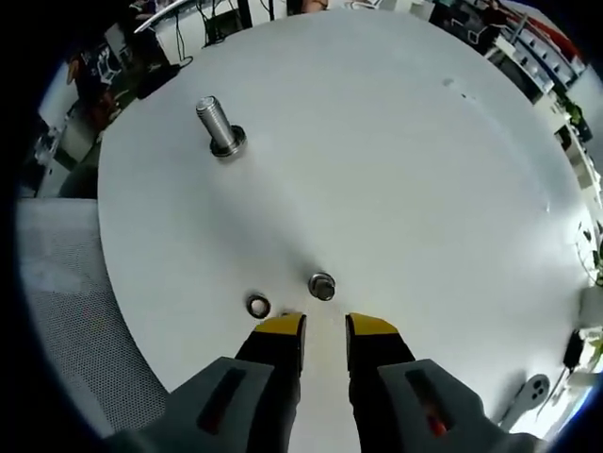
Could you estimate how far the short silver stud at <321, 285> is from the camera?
I'd estimate 0.135m.
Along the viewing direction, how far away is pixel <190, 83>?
Roughly 0.209m from the viewpoint.
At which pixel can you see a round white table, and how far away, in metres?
<404, 170>, 0.167m
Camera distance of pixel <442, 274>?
Estimated at 0.144m.
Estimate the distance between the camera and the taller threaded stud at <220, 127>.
I'd estimate 0.128m.
